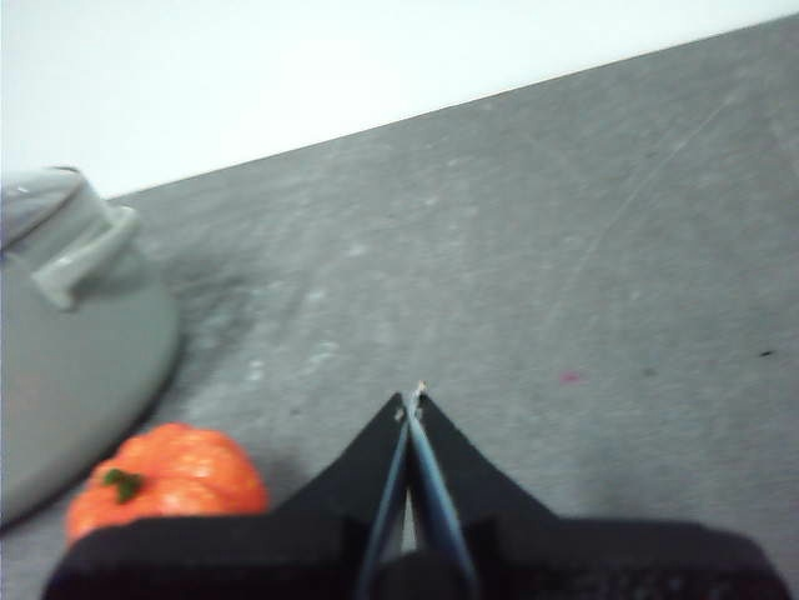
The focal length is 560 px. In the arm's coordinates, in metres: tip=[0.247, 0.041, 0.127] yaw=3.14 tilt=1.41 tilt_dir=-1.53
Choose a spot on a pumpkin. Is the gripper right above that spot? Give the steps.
Pumpkin: at (166, 485)
Spot straight below the gripper: below the picture
Error right in the picture ≈ -0.123 m
Error up in the picture ≈ 0.063 m
Picture right, in the arm's axes = (cos(yaw), sin(yaw)) = (cos(3.14), sin(3.14)) = (-1.000, 0.002)
Picture up, in the arm's axes = (-sin(yaw), cos(yaw)) = (-0.002, -1.000)
Move = error right × picture right + error up × picture up = -0.123 × (-1.000, 0.002) + 0.063 × (-0.002, -1.000) = (0.123, -0.063) m
Target = tip + move = (0.247, 0.041) + (0.123, -0.063) = (0.370, -0.022) m
Distance to move = √(0.123² + (-0.063)²) = 0.138 m
Lined up (within 0.02 m)? 0.138 ≥ 0.02, so no
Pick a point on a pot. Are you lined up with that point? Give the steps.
Pot: at (69, 339)
Spot straight below the gripper: below the picture
Error right in the picture ≈ -0.197 m
Error up in the picture ≈ 0.150 m
Picture right, in the arm's axes = (cos(yaw), sin(yaw)) = (cos(3.14), sin(3.14)) = (-1.000, 0.002)
Picture up, in the arm's axes = (-sin(yaw), cos(yaw)) = (-0.002, -1.000)
Move = error right × picture right + error up × picture up = -0.197 × (-1.000, 0.002) + 0.150 × (-0.002, -1.000) = (0.197, -0.150) m
Target = tip + move = (0.247, 0.041) + (0.197, -0.150) = (0.444, -0.109) m
Distance to move = √(0.197² + (-0.150)²) = 0.248 m
Lined up (within 0.02 m)? 0.248 ≥ 0.02, so no
